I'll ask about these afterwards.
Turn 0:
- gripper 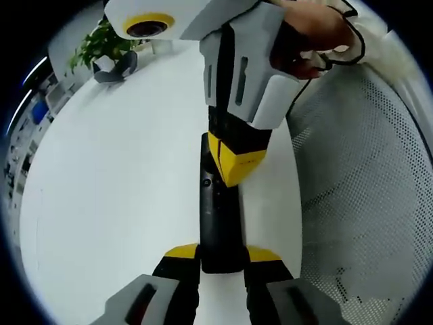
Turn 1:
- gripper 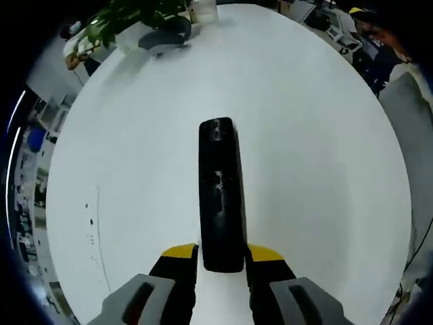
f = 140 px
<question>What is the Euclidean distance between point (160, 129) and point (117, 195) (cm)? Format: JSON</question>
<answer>{"value_cm": 11.5}</answer>
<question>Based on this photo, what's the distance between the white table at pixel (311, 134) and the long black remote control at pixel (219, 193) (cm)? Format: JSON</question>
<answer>{"value_cm": 13.1}</answer>
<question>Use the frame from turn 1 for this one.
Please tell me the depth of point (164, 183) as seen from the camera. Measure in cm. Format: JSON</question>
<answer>{"value_cm": 15.7}</answer>
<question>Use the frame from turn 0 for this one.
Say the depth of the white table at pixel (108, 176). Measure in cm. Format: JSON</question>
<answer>{"value_cm": 15.3}</answer>
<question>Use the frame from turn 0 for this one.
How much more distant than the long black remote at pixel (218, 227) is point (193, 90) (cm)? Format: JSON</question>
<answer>{"value_cm": 12.0}</answer>
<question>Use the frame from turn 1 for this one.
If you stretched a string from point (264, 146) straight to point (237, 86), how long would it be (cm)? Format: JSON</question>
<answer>{"value_cm": 10.3}</answer>
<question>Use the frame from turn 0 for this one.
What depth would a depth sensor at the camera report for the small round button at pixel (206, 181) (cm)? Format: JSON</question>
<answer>{"value_cm": 14.0}</answer>
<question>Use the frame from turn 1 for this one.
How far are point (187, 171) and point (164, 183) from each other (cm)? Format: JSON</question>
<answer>{"value_cm": 3.1}</answer>
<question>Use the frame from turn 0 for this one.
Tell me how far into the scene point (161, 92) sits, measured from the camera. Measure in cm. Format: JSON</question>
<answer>{"value_cm": 23.4}</answer>
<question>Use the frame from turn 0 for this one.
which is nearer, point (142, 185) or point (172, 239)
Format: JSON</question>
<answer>{"value": "point (172, 239)"}</answer>
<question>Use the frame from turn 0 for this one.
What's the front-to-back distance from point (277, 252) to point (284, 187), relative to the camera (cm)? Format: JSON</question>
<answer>{"value_cm": 3.0}</answer>
